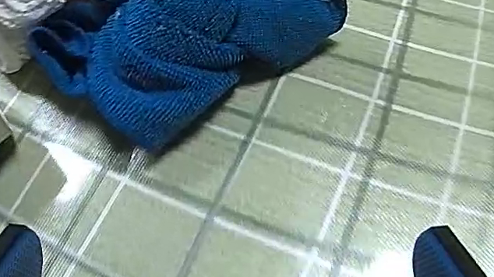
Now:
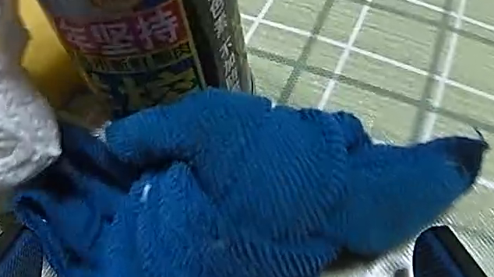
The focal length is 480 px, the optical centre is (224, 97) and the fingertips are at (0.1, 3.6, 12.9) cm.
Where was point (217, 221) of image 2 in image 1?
[160, 15]
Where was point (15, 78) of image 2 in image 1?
out of view
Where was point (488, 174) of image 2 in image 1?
[364, 25]
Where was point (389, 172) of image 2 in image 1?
out of view
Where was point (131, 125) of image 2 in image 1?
out of view
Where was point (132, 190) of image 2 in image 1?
[110, 18]
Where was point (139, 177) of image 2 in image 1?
[115, 10]
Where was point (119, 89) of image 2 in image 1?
out of view
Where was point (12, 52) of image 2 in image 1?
out of view
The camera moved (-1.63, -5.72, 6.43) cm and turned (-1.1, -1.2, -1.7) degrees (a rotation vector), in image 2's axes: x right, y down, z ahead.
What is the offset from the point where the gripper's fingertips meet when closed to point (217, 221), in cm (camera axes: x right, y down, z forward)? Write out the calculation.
Match in image 1: (160, 15)
Lens distortion: small
With the camera's turn undone = (160, 15) rotated by (1.1, 1.2, 1.7) degrees = (173, 4)
Parallax in y = 4 - 221 = -217 px
Pixels from centre = 4 - 97 = -93 px
Depth = (focal length × move down - pixels from centre × move ahead) / parallax = (480 × (-5.72) - (-93) × 6.43) / (-217) = (-2745.6 - (-597.99)) / (-217) = -2147.61 / (-217) = 9.9 cm
Right of the camera = (x - centre x) × depth / focal length = (217 - 224) × 9.9 / 480 = -0.1 cm
Down from the camera = (y - centre y) × depth / focal length = (221 - 97) × 9.9 / 480 = 2.6 cm
Offset = (right, down, depth) - fingertips = (-0.1, 2.6, 9.9) - (0.1, 3.6, 12.9) = (-0.2, -1.0, -3.0) cm
Between the fingers? maybe
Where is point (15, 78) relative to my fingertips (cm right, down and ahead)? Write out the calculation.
Match in image 1: out of view, so can't triangulate
Estimated depth ≈ 11.1 cm
Right of the camera ≈ -5.2 cm
Down from the camera ≈ -0.5 cm
Offset = (right, down, depth) - fingertips = (-5.2, -0.5, 11.1) - (0.1, 3.6, 12.9) = (-5.3, -4.1, -1.8) cm
Between the fingers? no
